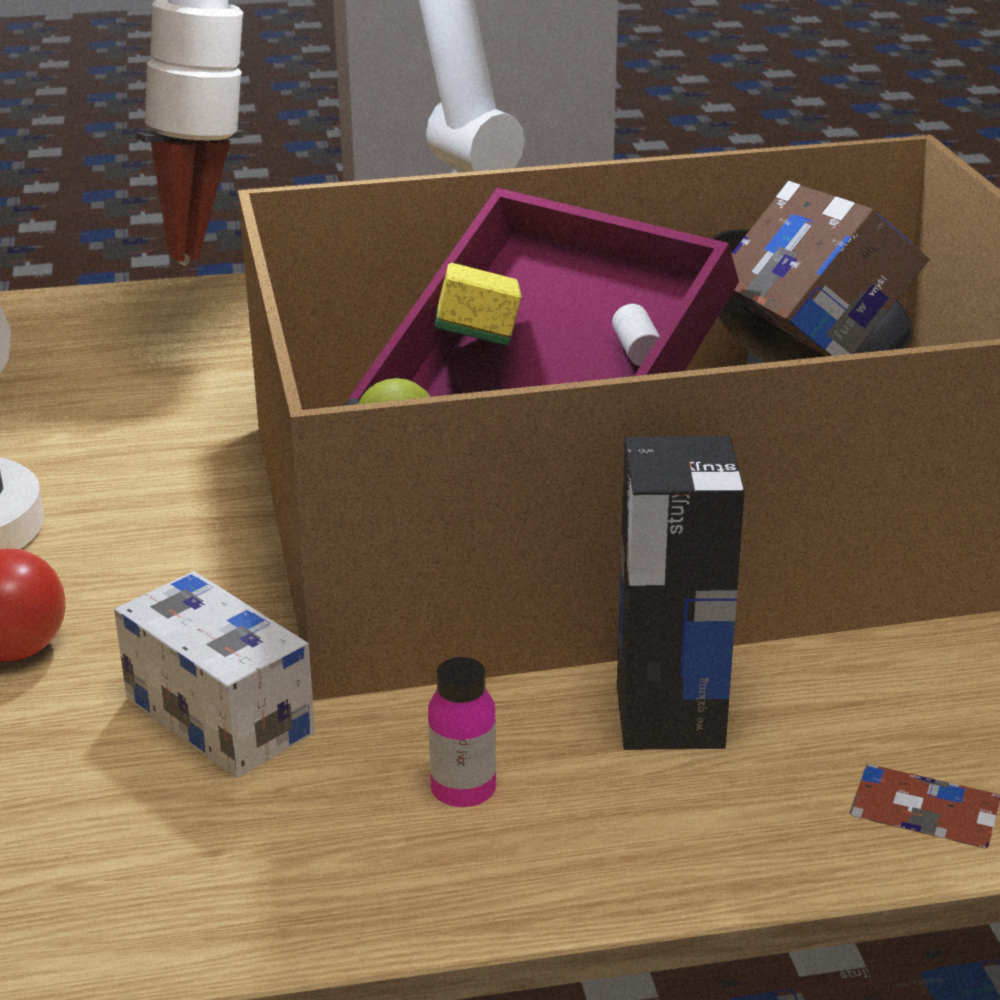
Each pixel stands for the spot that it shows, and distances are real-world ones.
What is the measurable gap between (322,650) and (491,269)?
1.278 ft

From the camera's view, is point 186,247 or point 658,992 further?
point 658,992

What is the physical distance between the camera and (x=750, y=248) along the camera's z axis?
140.5cm

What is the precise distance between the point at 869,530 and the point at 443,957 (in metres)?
0.443

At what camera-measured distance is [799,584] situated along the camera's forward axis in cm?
126.4

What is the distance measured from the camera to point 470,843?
1.101 m

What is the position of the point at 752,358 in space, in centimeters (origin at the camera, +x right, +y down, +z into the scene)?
(22.0, -12.3, 156.1)

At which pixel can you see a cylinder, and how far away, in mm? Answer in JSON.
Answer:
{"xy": [635, 332], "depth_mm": 1313}

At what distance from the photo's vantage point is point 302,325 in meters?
1.514

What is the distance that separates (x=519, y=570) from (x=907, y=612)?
298 mm

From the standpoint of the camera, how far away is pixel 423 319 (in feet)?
4.563

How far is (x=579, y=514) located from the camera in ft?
3.923

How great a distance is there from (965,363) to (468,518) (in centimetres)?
34.9

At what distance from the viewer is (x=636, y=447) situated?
1124mm

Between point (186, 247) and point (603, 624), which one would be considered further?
point (186, 247)

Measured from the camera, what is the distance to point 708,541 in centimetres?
109.6

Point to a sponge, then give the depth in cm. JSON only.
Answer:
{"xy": [478, 304], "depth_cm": 131.4}

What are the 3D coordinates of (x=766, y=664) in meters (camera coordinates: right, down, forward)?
(0.188, 0.116, 1.260)

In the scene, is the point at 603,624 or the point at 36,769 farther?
the point at 603,624
